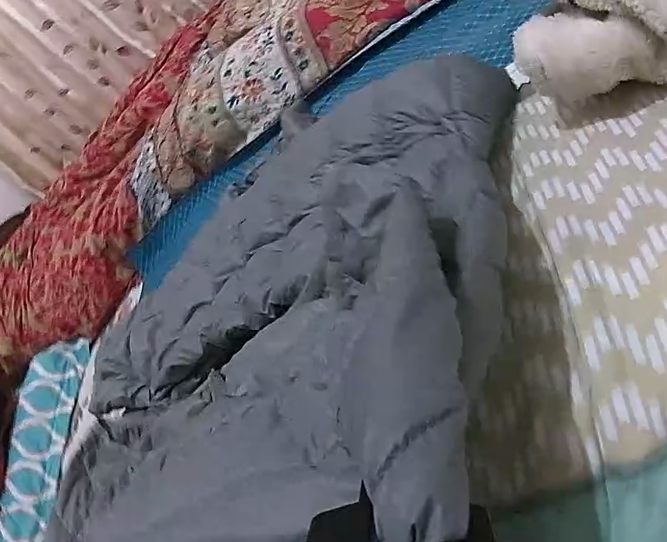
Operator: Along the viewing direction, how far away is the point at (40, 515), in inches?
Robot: It's about 29.3 in away.
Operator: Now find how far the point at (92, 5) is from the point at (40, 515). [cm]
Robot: Best guess: 126.4 cm.
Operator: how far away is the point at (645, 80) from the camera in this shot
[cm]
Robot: Roughly 23.4 cm from the viewpoint.
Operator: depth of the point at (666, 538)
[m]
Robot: It's 0.116 m away.
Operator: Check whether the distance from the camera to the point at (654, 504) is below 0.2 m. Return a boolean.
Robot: True
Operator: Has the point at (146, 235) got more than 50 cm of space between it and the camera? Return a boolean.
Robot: True
